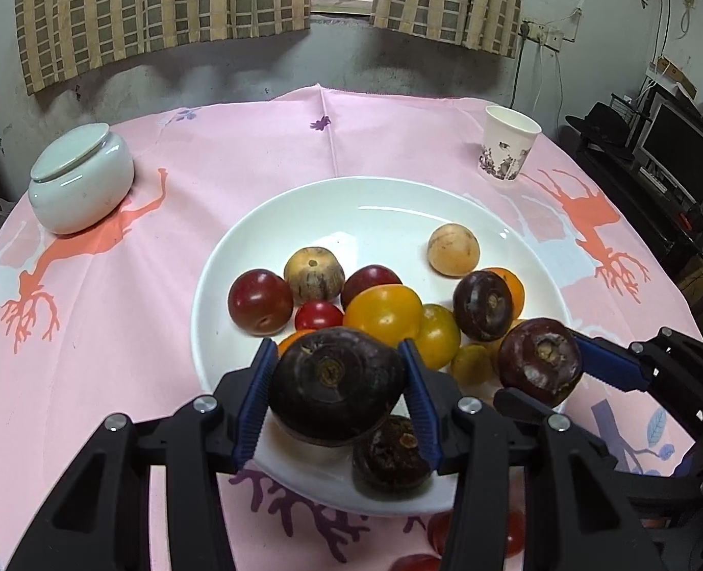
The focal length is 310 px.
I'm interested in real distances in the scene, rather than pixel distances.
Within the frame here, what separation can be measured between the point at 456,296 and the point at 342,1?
2.889 ft

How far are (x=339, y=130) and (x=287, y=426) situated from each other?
35.3cm

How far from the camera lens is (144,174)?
0.932ft

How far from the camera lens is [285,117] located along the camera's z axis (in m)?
0.38

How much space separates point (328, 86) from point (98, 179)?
77.3 centimetres

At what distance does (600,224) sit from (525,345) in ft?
1.03

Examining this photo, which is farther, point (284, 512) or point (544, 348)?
point (284, 512)

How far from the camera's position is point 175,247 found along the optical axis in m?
0.23

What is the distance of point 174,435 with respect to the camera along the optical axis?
0.207ft

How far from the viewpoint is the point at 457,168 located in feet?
1.12

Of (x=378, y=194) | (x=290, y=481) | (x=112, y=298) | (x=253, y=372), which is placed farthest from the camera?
(x=378, y=194)

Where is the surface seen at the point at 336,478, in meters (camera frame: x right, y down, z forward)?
(-0.006, 0.094, 0.131)

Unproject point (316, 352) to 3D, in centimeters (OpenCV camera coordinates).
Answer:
(-1.2, 2.3, 10.6)

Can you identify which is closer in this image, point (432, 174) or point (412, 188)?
point (412, 188)

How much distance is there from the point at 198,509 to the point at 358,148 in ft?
1.17

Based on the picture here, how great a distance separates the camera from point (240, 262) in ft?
0.67

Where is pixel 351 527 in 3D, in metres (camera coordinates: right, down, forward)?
(0.002, 0.128, 0.129)

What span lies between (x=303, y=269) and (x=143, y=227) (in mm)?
175

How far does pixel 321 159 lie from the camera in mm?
316

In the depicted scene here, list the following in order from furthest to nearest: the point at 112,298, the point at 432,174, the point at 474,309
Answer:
the point at 432,174
the point at 112,298
the point at 474,309

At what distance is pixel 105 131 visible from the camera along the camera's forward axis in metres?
0.22

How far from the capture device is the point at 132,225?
9.37 inches

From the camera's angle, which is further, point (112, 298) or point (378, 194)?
point (378, 194)
